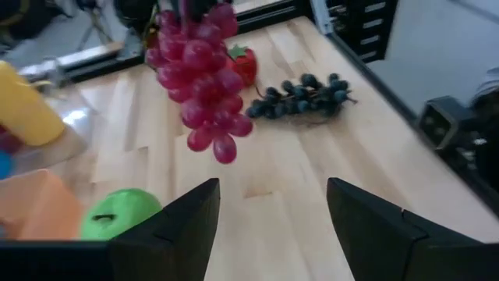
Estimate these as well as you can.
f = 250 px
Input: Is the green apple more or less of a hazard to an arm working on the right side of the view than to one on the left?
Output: less
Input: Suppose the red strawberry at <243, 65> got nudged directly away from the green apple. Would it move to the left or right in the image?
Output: right
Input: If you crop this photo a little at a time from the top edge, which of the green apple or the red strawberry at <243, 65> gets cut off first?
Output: the red strawberry
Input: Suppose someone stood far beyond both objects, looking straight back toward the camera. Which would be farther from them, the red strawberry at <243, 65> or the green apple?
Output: the green apple
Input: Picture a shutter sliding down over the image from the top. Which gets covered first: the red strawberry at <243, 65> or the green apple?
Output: the red strawberry
